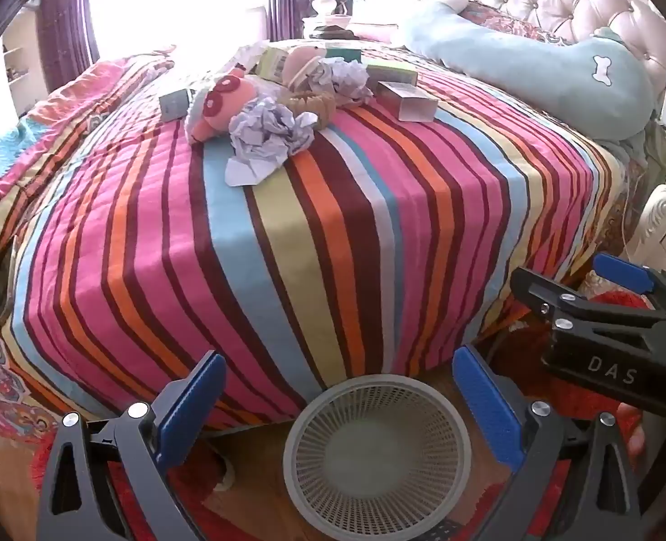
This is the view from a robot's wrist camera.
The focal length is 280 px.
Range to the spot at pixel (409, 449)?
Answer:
17.6 inches
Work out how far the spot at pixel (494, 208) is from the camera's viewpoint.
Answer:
9.1 inches
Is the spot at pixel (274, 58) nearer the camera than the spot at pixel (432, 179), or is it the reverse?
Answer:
the spot at pixel (432, 179)
